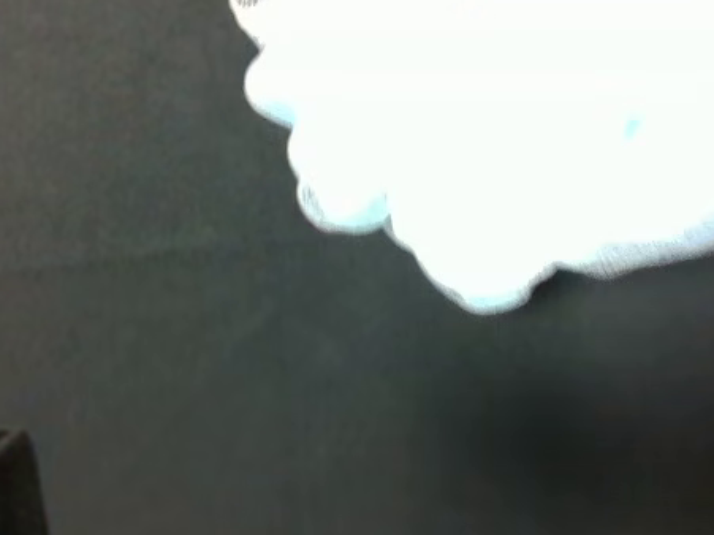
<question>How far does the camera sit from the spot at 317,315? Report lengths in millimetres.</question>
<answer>~326 mm</answer>
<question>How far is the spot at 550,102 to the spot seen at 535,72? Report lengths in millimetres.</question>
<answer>~8 mm</answer>
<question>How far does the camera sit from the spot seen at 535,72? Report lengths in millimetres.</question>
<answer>~218 mm</answer>
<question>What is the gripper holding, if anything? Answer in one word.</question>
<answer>Nothing</answer>
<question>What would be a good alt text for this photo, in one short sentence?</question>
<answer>A blurry, overexposed white shape with scalloped edges on a dark surface.</answer>
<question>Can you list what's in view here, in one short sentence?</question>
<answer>There is a bright white object with a bumpy, rounded edge, a dark grey surface, and a small dark shape in the bottom left corner.</answer>
